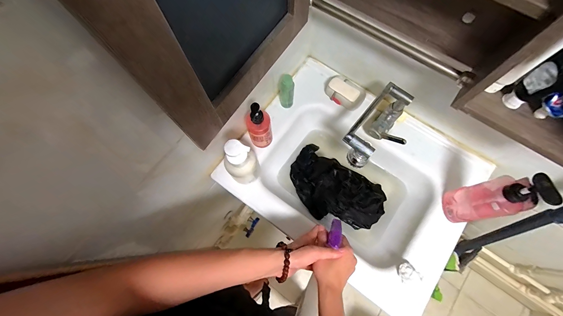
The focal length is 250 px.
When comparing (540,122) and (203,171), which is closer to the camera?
(540,122)

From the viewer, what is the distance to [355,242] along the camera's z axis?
701mm

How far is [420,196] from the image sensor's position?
0.692 metres

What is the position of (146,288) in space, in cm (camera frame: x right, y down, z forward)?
(-18.6, 18.0, 34.0)

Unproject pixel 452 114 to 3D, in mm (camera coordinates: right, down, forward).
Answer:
(456, -117, 658)

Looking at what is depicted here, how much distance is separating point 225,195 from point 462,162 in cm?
80.0

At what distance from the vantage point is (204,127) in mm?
392

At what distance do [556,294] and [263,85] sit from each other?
1.414 meters

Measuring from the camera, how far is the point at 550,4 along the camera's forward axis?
0.949ft

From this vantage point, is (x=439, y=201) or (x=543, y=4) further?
(x=439, y=201)

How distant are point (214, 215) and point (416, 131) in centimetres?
77.9

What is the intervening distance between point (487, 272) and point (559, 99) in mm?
1333

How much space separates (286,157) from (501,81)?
0.519m

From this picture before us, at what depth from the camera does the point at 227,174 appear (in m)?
0.654

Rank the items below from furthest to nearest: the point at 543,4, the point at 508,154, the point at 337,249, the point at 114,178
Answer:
1. the point at 508,154
2. the point at 337,249
3. the point at 114,178
4. the point at 543,4

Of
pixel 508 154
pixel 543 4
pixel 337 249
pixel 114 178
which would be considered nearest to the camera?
pixel 543 4

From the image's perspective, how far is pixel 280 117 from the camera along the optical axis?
2.421 ft

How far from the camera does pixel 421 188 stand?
0.697m

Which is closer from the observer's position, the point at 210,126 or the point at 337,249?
the point at 210,126

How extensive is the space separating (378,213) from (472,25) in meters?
0.494

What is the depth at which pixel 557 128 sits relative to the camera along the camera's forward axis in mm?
415

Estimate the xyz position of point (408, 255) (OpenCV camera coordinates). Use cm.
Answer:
(31.0, 24.1, 60.5)

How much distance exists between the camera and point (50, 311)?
24.6 cm
